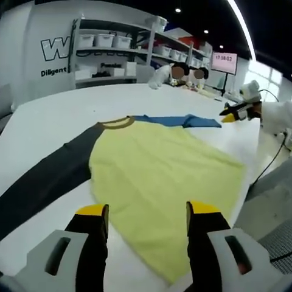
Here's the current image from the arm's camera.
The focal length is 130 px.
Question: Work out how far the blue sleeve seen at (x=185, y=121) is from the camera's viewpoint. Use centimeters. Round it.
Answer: 50

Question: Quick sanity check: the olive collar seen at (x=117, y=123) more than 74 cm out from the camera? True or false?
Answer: false

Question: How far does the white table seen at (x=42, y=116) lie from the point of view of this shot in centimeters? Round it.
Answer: 43

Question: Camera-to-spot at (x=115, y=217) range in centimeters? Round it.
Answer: 18

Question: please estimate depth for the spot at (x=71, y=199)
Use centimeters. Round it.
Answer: 19

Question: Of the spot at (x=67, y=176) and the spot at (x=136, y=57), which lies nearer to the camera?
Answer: spot at (x=67, y=176)

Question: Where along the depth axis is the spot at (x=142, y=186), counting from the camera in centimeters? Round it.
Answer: 23

